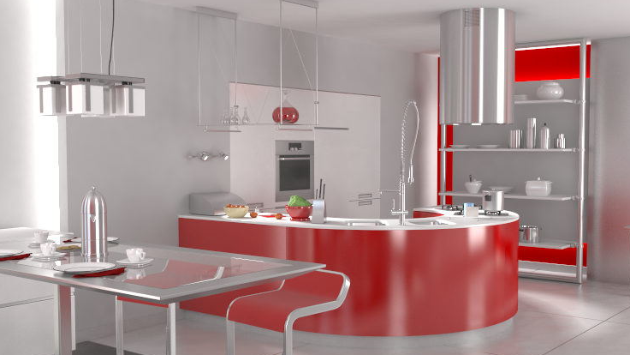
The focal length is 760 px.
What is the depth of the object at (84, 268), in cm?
275.6
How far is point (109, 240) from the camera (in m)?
3.57
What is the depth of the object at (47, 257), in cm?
309.3
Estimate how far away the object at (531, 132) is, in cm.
823.9
